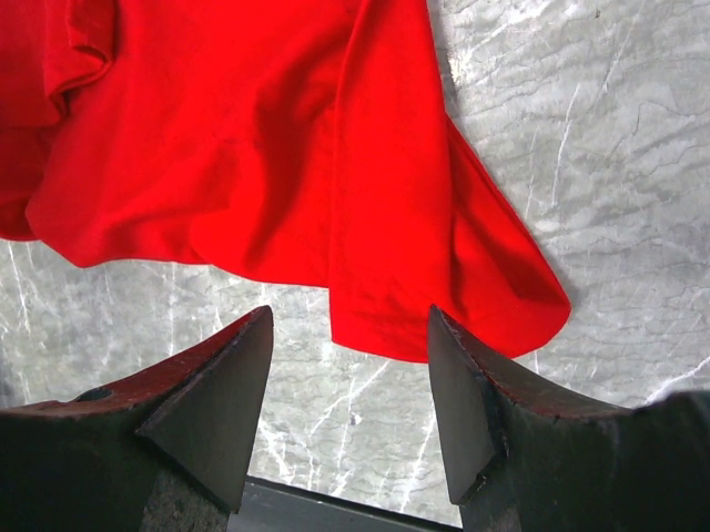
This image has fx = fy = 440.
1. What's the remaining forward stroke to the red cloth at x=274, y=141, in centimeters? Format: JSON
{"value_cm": 10.2}
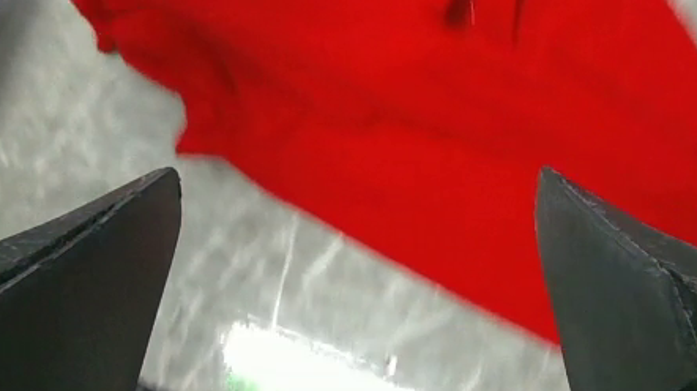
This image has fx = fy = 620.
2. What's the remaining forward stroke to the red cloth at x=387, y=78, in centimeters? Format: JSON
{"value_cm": 21.1}
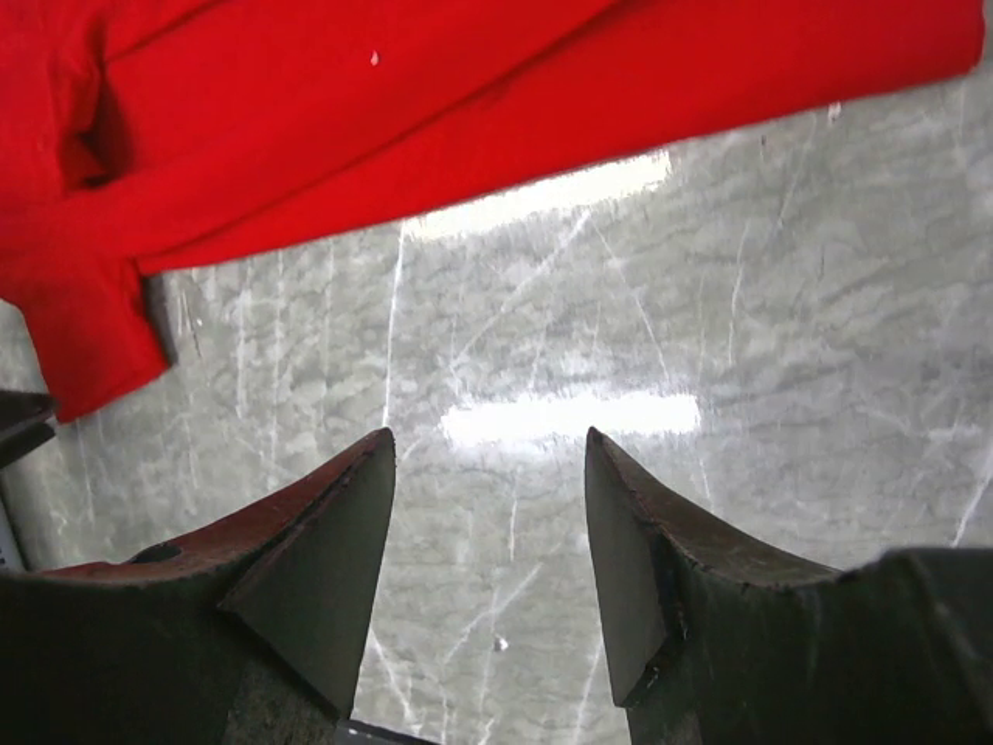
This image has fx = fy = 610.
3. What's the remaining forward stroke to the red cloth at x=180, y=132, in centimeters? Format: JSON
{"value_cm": 21.5}
